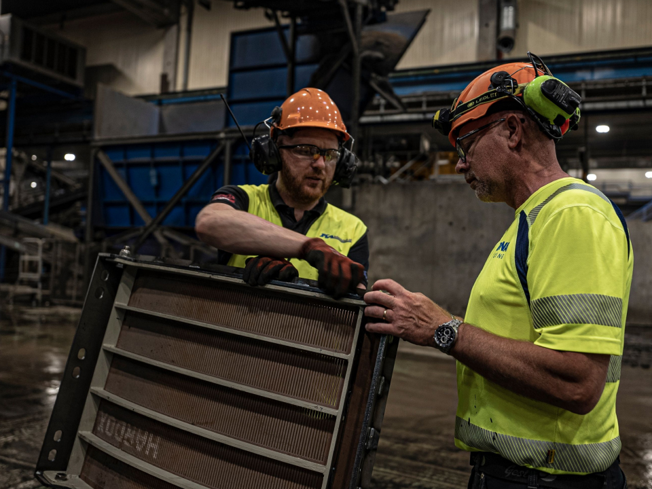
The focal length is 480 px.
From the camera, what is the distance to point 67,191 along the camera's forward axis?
2308 centimetres

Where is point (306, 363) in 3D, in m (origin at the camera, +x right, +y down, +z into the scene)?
(-0.06, 0.41, 1.64)

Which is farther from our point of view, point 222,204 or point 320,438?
point 222,204

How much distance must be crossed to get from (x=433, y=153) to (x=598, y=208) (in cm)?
1608

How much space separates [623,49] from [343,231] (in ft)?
47.0

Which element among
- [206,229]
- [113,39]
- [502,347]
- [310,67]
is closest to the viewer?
[502,347]

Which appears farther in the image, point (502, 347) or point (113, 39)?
point (113, 39)

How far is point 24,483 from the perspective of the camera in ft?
10.3

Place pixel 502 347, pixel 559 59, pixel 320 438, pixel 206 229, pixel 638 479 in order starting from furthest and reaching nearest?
1. pixel 559 59
2. pixel 638 479
3. pixel 206 229
4. pixel 320 438
5. pixel 502 347

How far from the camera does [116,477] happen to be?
185 cm

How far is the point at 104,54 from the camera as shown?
21.8 meters

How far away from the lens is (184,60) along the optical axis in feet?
65.8

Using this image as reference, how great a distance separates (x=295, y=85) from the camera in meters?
9.30

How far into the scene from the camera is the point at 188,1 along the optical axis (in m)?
20.1

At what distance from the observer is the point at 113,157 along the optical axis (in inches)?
415

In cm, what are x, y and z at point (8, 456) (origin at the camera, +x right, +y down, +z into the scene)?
(-229, 153, 354)

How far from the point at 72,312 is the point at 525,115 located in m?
11.7

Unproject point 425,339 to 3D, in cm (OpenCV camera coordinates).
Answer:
(28, 27, 134)

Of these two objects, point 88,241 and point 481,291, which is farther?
point 88,241

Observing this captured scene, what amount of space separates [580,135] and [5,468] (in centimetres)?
1974

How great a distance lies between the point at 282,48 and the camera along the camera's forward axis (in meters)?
9.72

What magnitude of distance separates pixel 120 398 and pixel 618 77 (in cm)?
1469

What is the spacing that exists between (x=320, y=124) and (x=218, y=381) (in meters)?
1.34
